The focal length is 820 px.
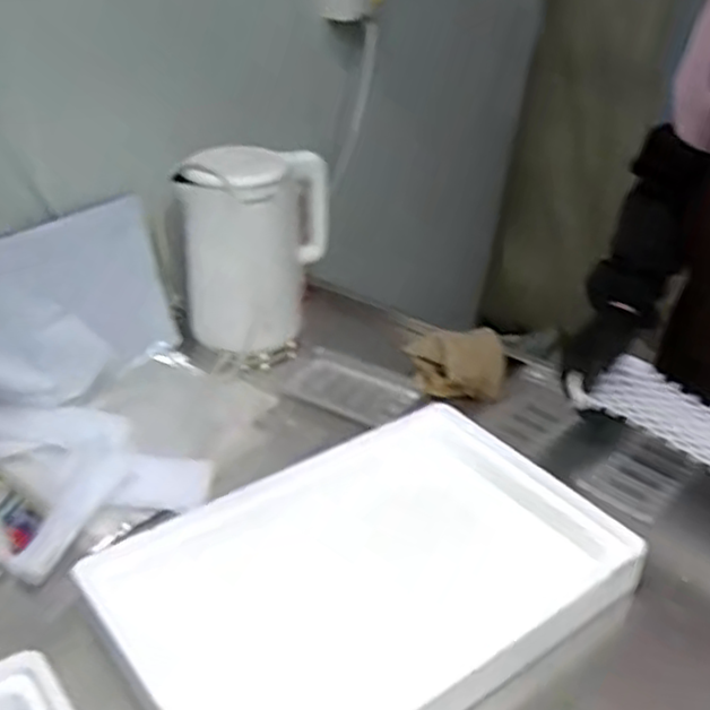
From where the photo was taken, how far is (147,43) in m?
0.964

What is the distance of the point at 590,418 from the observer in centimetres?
99.5

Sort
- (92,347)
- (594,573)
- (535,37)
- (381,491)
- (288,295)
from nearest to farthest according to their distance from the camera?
(594,573), (381,491), (92,347), (288,295), (535,37)

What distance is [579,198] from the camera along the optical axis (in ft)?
5.715

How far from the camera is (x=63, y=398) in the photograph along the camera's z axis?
95.2cm

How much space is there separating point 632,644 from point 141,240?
0.739m

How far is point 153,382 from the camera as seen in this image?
1039mm

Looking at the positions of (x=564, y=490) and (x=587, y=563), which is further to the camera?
(x=564, y=490)

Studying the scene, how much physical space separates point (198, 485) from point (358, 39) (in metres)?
0.749

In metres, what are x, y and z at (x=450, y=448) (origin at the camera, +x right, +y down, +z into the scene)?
(0.101, 0.099, 0.859)

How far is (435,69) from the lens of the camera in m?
1.573

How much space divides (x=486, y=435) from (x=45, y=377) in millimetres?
498

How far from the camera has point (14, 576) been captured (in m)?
0.753

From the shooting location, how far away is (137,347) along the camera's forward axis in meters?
1.052

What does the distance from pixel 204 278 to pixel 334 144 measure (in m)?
0.368

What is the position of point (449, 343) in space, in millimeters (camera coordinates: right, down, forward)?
(122, -15, 1059)

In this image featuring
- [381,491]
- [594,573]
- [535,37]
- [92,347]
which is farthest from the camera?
[535,37]

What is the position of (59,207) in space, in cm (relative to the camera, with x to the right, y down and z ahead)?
(-34.7, -17.2, 98.4)

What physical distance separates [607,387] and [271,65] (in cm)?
62.7

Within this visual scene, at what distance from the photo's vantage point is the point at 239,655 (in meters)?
0.675

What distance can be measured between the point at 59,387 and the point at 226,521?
0.305 m

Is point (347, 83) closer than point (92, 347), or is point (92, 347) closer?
point (92, 347)

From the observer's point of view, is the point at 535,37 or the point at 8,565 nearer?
the point at 8,565
